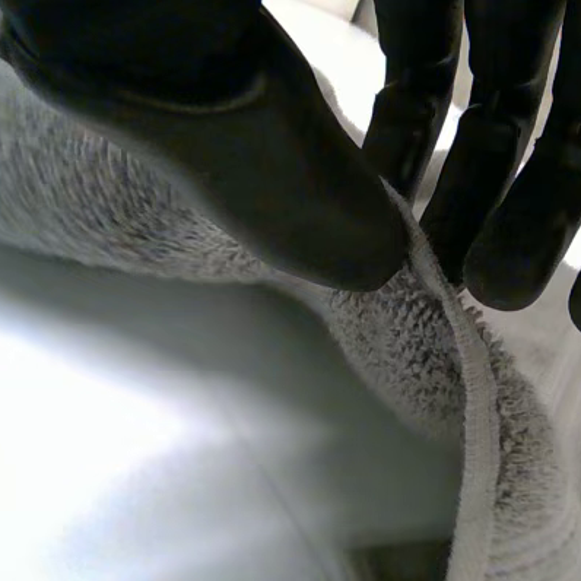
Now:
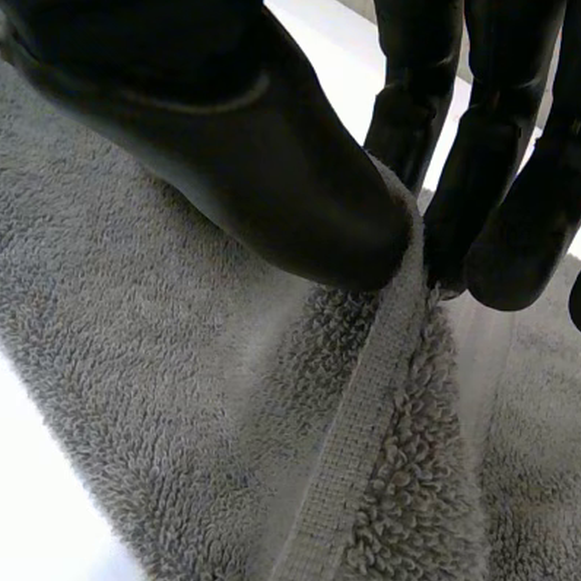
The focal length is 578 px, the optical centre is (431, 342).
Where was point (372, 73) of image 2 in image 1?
hidden
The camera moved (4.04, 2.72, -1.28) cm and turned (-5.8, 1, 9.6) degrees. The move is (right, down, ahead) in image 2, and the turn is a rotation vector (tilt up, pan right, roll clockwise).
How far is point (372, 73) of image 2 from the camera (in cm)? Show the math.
Same point in image 1: hidden, so can't triangulate
Depth by eye ≈ 58.5 cm
